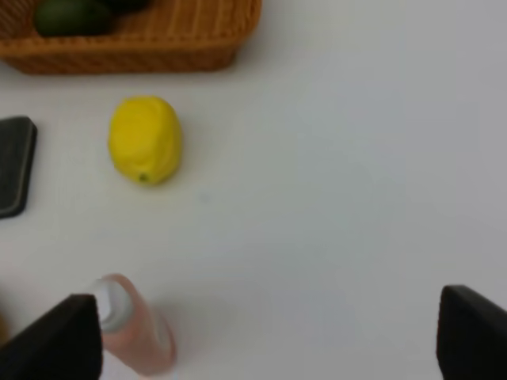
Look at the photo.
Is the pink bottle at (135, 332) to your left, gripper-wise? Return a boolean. true
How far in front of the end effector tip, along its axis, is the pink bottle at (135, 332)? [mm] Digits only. 121
